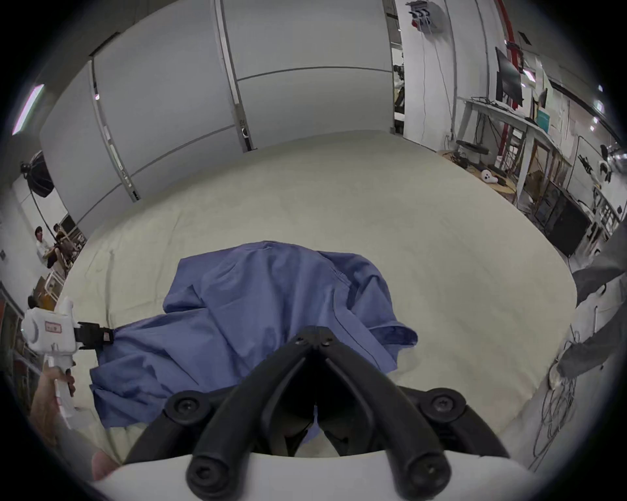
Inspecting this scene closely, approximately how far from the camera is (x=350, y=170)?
0.477 meters

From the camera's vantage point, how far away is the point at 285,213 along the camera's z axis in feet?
1.206

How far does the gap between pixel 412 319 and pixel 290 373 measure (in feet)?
0.620

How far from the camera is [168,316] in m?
0.190

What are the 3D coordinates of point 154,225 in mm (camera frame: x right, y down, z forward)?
(-500, -79, 441)

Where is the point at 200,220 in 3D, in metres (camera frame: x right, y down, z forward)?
(-0.277, -0.075, 0.401)

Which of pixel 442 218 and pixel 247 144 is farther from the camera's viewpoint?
pixel 247 144

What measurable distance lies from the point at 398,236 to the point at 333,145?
0.539m

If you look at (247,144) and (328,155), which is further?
(247,144)

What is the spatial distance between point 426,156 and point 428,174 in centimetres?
18.4

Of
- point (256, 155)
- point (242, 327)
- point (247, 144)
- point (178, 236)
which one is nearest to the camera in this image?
point (242, 327)

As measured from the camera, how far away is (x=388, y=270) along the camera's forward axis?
25.1 cm

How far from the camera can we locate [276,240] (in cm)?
31.7

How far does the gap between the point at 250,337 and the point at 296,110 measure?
52.67 inches

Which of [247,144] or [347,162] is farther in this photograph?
[247,144]

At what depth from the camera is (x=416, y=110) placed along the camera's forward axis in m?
1.474

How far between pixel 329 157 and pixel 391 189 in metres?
0.269

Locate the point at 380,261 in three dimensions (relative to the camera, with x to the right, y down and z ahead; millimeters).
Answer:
(98, 16, 262)

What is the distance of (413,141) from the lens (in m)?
1.778

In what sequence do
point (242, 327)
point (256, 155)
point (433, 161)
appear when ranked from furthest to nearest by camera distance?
point (256, 155) > point (433, 161) > point (242, 327)

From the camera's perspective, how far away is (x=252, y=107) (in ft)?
3.036

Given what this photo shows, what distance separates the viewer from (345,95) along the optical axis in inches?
40.04

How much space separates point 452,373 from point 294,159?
2.206 feet
